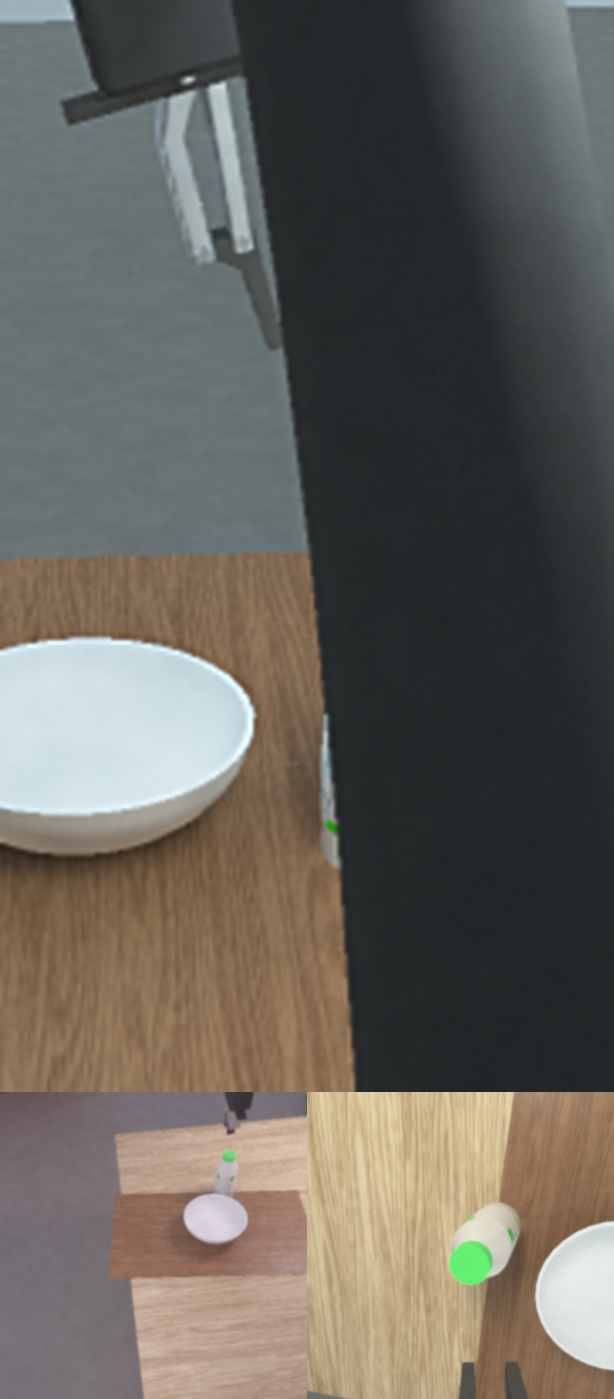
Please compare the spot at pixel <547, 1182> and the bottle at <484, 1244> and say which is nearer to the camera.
The bottle at <484, 1244>.
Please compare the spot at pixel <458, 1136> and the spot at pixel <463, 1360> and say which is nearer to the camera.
The spot at pixel <458, 1136>.
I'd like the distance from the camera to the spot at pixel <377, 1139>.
0.383 m.
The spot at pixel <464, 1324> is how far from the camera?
0.419 m.
